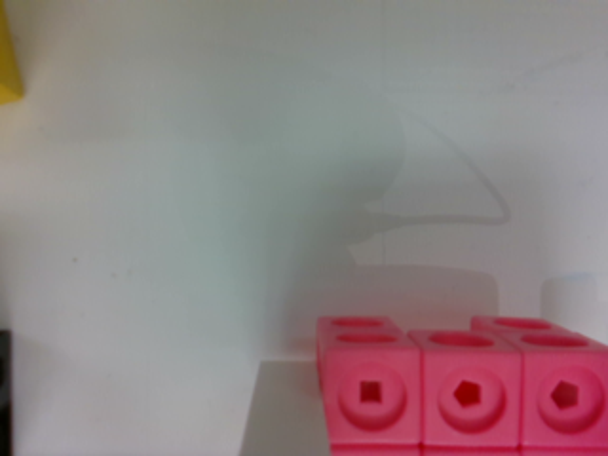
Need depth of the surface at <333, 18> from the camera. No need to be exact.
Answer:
16 centimetres.
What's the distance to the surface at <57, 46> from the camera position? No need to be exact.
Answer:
15 centimetres.
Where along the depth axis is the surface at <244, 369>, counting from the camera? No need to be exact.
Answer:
16 centimetres.
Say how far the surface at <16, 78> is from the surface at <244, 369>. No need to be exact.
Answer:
10 centimetres.
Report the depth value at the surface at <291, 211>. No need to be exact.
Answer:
16 centimetres.
